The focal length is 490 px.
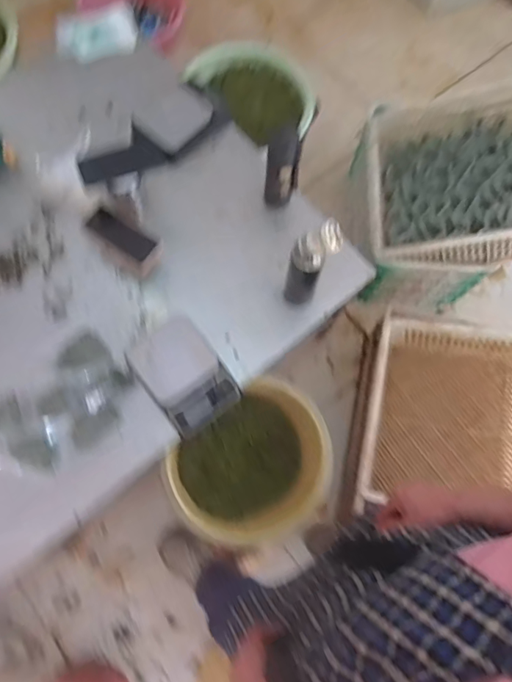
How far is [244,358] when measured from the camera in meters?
1.065

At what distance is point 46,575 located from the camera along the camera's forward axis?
1.374m

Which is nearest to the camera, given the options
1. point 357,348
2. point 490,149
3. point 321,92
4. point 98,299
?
point 98,299

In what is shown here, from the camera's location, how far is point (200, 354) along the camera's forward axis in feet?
3.319

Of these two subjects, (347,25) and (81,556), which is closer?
(81,556)

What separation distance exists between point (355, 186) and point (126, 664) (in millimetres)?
1605

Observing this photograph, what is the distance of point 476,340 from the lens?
50.23 inches

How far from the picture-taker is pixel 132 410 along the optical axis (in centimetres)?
102.5

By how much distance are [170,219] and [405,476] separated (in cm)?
88.0

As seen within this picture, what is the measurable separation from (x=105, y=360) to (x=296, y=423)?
0.476 m

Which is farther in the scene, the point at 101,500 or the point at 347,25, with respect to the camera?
the point at 347,25

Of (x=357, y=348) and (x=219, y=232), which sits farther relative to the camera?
(x=357, y=348)

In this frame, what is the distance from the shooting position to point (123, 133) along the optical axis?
3.973 ft

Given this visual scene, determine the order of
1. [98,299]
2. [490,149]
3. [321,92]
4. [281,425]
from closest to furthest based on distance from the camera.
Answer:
[98,299] → [281,425] → [490,149] → [321,92]

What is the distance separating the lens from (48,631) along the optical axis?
133.9cm

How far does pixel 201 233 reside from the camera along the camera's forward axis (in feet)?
3.683

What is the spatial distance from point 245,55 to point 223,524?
1.340 m

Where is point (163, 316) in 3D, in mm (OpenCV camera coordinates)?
(-204, -55, 1084)

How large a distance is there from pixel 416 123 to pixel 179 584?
1.494m

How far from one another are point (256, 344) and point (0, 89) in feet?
3.131

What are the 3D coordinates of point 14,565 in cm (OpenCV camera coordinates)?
(-45.5, 42.3, 91.8)

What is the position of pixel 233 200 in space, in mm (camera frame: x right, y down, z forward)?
(-53, -325, 1144)

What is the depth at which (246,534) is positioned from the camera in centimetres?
117.9
